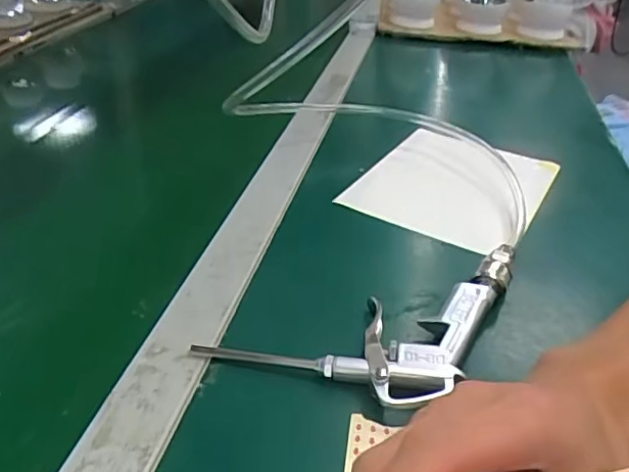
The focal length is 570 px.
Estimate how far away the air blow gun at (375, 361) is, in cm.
32.6
